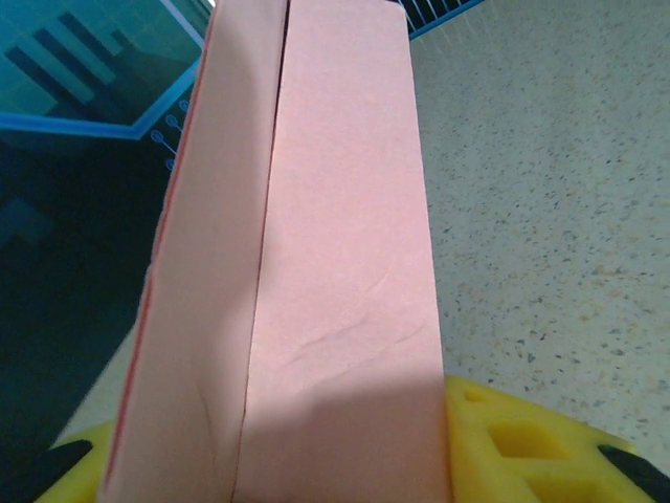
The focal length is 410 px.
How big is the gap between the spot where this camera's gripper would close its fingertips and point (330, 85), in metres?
0.081

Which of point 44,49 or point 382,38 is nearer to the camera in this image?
point 382,38

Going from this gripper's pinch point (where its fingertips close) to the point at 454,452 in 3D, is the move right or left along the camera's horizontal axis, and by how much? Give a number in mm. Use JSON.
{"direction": "right", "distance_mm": 18}

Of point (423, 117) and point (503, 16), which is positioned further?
point (503, 16)

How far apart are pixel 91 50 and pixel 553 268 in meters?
0.599

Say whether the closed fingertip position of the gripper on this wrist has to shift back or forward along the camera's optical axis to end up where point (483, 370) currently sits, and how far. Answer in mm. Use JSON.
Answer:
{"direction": "forward", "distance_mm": 105}

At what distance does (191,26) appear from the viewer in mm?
642

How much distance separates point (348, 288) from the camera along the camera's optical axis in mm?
83

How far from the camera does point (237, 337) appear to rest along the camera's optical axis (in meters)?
0.070

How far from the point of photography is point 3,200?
1.428 ft

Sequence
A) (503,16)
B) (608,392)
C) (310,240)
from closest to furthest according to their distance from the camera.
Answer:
(310,240) < (608,392) < (503,16)

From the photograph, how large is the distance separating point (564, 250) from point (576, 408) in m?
0.084

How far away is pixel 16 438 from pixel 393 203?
508 millimetres

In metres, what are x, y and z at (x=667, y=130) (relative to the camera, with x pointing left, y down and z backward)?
(-0.183, -0.066, -0.222)

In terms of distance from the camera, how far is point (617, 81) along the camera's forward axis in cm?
27.0

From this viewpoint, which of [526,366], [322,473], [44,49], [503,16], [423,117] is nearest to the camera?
[322,473]

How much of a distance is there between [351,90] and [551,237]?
0.164 meters

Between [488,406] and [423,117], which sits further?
[423,117]

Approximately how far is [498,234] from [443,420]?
199 millimetres

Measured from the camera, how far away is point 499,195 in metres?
0.269

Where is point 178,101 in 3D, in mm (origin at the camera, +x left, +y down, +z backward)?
(235, -225, -608)

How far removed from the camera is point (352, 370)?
0.075 metres

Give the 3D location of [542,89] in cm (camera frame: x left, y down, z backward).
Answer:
(-16.2, -12.6, -31.5)

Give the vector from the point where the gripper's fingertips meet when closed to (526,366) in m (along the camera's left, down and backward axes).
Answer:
(-0.087, 0.019, -0.094)

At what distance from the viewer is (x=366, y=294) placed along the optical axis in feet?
0.272

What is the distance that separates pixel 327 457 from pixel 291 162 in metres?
0.062

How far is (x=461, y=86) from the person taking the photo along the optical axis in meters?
0.399
